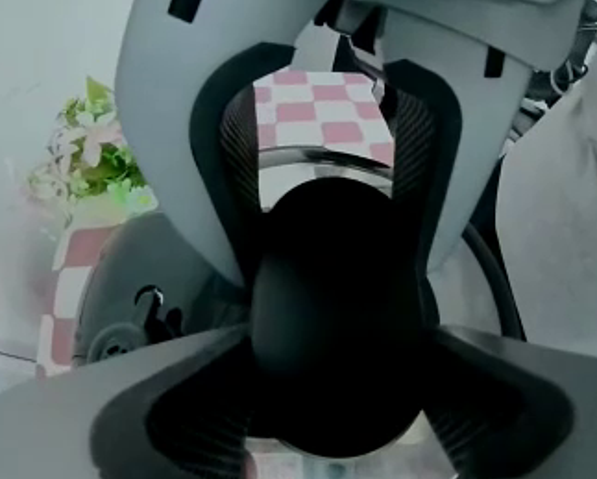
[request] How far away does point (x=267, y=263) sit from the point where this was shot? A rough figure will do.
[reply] 9 centimeters
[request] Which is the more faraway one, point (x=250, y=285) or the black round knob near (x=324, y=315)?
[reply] point (x=250, y=285)
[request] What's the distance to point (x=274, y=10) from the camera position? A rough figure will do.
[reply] 5 centimeters
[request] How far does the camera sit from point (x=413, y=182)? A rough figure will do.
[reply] 10 centimeters
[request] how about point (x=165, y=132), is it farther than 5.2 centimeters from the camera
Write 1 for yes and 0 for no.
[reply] 1
